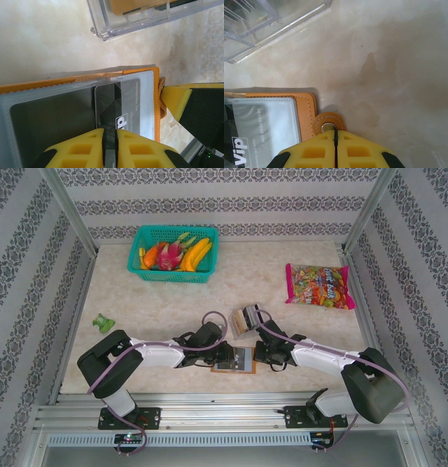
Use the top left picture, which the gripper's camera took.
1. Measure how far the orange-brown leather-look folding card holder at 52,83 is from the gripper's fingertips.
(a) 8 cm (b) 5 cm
(b)
